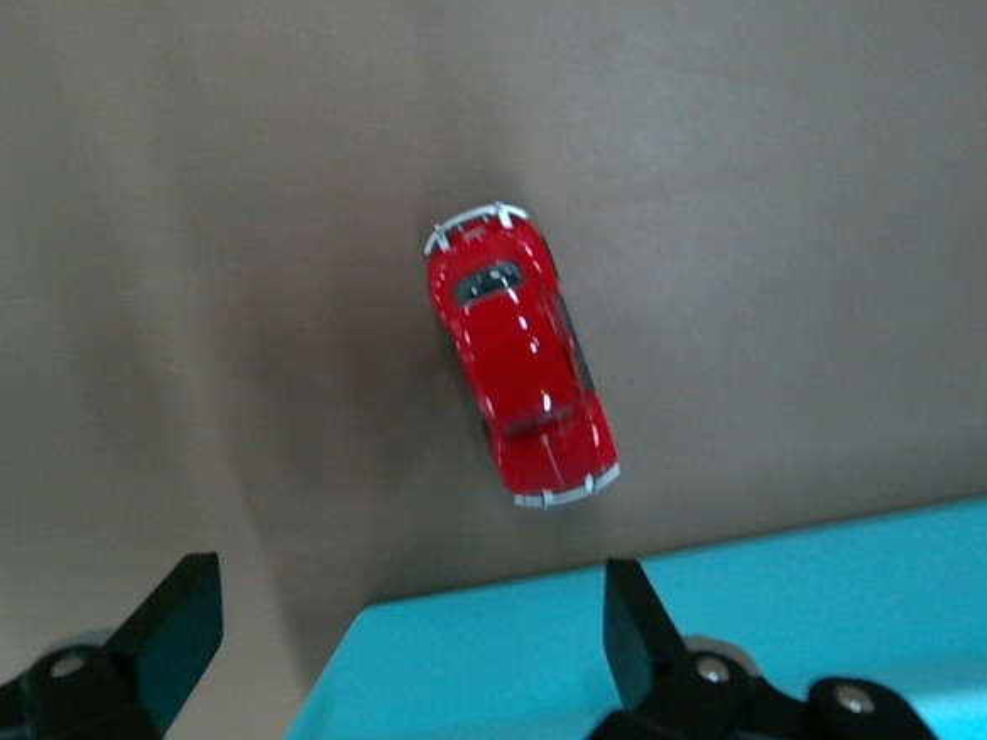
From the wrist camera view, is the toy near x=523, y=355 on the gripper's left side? Nope.
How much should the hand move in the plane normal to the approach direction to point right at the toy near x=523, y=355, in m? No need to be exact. right by 0.03 / up by 0.05
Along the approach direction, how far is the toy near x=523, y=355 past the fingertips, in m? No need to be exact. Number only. 0.06
